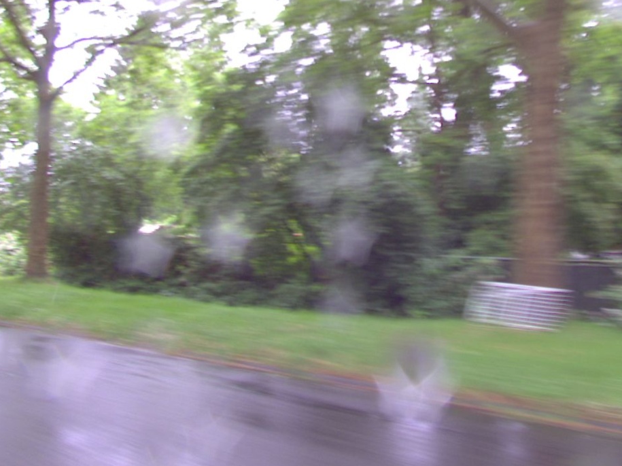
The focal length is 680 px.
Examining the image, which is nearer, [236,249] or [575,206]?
[575,206]

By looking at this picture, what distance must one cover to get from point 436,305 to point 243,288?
811cm

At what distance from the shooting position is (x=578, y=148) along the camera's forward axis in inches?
823

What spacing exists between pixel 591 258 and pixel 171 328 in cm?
2847

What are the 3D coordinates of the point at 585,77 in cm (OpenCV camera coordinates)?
(1198, -661, 2892)

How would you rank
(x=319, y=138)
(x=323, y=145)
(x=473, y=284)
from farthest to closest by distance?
(x=319, y=138) → (x=323, y=145) → (x=473, y=284)

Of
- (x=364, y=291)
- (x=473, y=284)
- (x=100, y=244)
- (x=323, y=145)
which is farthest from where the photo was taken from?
(x=100, y=244)

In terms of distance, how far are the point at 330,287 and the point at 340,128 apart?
5.25 m

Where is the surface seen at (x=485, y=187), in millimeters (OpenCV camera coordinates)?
(5084, -1307, 19519)

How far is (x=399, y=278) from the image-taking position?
673 inches

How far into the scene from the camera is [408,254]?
17448 millimetres

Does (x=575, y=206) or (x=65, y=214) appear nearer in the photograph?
(x=575, y=206)

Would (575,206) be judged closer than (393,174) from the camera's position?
No

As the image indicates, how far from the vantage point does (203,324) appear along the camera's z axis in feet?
29.0

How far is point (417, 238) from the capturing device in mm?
17838

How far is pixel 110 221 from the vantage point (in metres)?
24.7

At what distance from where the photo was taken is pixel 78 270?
28383 mm

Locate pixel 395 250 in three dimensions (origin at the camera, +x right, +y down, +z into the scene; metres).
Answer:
(2.26, 0.45, 17.77)

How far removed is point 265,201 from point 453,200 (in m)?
5.88

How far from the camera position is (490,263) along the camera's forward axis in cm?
1662

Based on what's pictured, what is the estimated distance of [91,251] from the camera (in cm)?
2793

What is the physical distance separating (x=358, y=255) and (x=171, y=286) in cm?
898

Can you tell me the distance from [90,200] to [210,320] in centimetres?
1835
